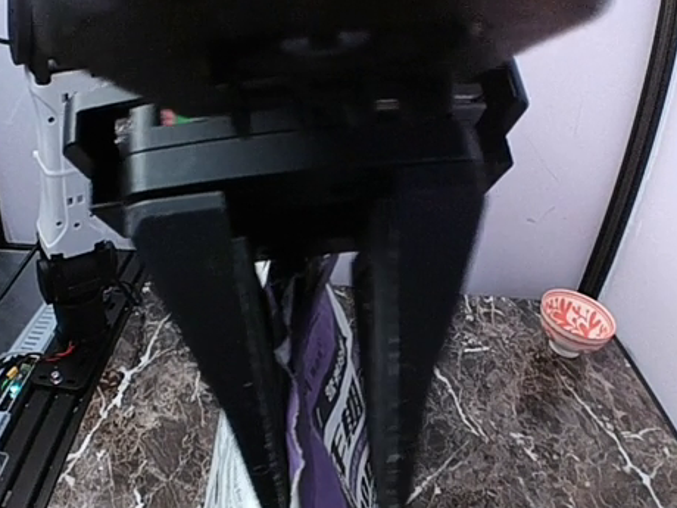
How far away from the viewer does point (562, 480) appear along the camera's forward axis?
45.5 cm

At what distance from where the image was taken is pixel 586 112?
67.9 cm

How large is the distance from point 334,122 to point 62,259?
0.450m

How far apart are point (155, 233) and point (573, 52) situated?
723 mm

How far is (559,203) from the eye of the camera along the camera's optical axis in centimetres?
74.8

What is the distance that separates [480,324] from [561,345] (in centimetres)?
11.9

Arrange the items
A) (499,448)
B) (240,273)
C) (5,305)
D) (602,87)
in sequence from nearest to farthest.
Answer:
(240,273) → (499,448) → (5,305) → (602,87)

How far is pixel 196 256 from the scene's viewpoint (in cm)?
8.9

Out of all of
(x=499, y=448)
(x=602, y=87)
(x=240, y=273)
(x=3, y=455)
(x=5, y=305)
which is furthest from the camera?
(x=602, y=87)

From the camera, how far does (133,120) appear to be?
0.093 meters

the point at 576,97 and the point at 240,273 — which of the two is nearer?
the point at 240,273

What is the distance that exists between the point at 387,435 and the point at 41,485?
425mm

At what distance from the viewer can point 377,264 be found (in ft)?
0.308

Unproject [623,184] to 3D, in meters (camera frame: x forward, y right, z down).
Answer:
(0.719, 0.456, -0.116)

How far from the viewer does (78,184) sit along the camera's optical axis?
417mm

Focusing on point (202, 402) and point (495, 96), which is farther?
point (202, 402)

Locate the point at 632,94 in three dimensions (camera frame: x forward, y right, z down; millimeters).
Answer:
(664, 452, -248)

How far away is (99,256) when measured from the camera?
1.576 feet

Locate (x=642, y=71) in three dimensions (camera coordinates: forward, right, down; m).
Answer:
(0.645, 0.465, -0.283)

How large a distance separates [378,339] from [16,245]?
82.1 cm

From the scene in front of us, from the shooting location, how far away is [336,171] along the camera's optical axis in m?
0.092

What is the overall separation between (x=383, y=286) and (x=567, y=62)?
0.697 m

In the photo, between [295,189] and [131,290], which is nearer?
[295,189]
